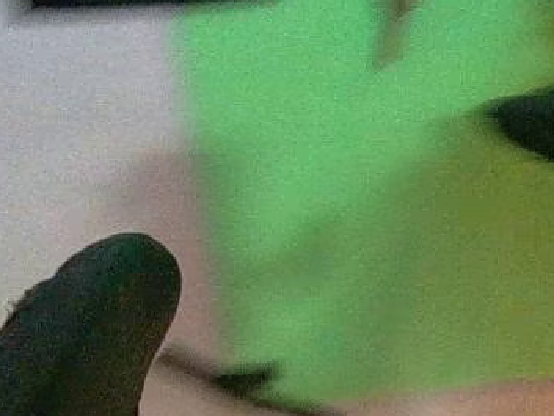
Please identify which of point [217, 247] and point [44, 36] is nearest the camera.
Point [44, 36]
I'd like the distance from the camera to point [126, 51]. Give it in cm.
28.4 cm
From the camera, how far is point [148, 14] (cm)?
27.6 cm
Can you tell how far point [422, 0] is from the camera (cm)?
27.7 cm
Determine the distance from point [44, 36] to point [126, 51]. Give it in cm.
3.4 cm
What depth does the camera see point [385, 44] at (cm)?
28.6 cm
